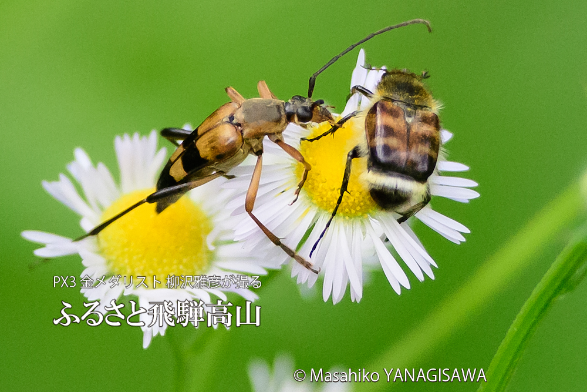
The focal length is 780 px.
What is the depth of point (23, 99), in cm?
6.1
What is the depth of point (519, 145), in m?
0.063
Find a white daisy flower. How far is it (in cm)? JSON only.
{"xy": [354, 210], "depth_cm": 5.1}
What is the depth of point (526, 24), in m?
0.065
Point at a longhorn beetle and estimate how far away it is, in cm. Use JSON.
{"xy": [239, 142], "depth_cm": 5.4}
